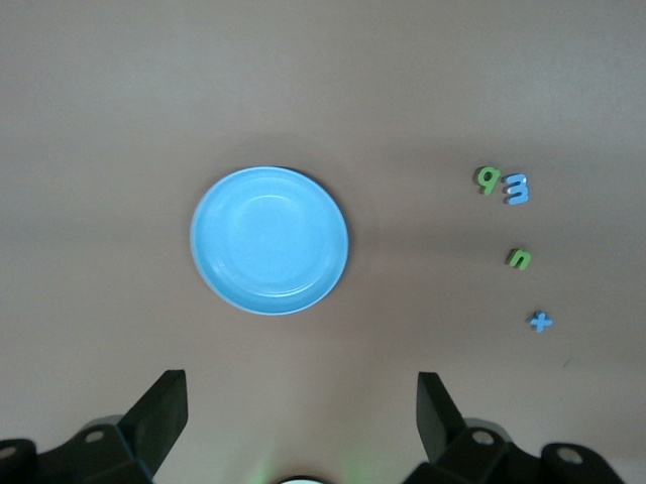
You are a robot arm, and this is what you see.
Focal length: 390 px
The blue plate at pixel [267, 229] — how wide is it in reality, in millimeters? 199 millimeters
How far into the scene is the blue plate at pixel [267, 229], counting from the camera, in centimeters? 51.4 centimeters
